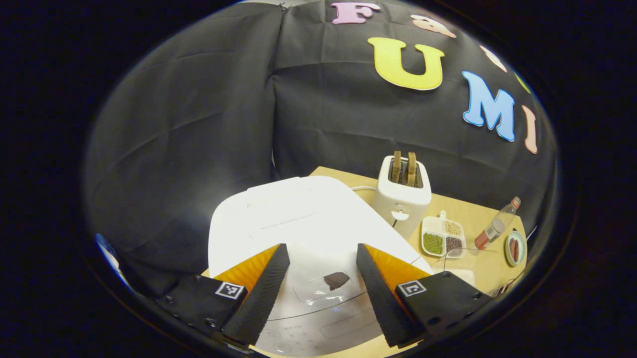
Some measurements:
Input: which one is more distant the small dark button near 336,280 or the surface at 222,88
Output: The surface at 222,88.
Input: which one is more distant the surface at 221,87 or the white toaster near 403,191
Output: The surface at 221,87.
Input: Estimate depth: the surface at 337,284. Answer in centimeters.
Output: About 12.6cm.
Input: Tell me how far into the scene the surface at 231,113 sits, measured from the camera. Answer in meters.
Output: About 0.578m.
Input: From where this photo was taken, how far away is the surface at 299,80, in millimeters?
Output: About 632mm.
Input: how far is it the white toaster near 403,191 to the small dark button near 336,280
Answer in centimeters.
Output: About 29.3cm.
